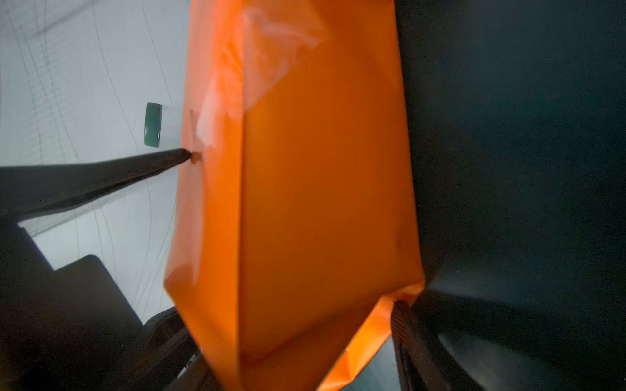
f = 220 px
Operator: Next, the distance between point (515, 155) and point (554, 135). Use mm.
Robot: About 10 millimeters.
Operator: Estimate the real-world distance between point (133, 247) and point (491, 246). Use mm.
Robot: I'd say 692 millimeters.
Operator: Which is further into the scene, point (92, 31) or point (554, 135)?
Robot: Point (92, 31), by depth.
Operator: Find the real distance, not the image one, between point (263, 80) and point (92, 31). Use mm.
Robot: Somewhere around 673 millimeters.
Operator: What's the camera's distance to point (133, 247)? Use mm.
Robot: I'd say 526 millimeters.
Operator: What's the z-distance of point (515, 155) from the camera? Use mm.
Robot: 70 millimeters.
